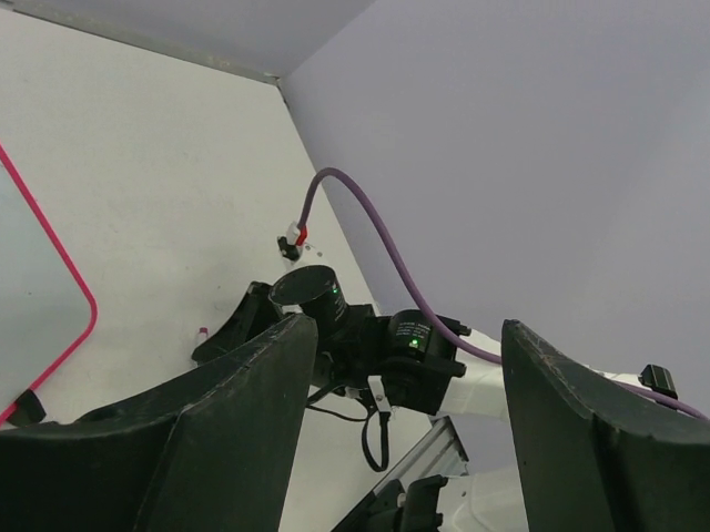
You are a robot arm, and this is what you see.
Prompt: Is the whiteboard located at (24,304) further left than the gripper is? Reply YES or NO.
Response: YES.

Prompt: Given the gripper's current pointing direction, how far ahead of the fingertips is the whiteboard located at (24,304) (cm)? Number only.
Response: 13.1

